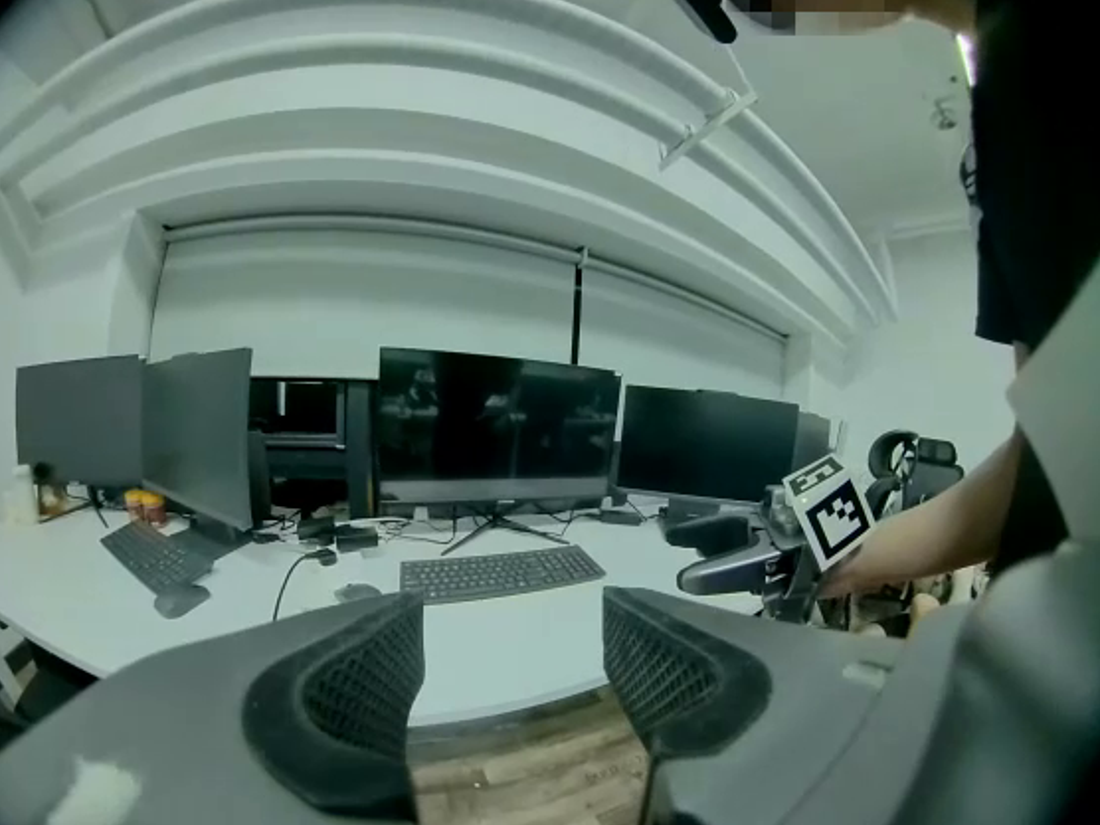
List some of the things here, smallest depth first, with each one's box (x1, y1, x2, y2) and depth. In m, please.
1. black keyboard: [400, 546, 605, 605]; 0.546 m
2. black computer monitor: [376, 348, 621, 504]; 0.678 m
3. black computer monitor: [617, 386, 799, 503]; 0.787 m
4. white window blind: [150, 229, 574, 380]; 0.899 m
5. black computer monitor: [249, 378, 346, 447]; 1.010 m
6. white window blind: [580, 263, 785, 398]; 1.309 m

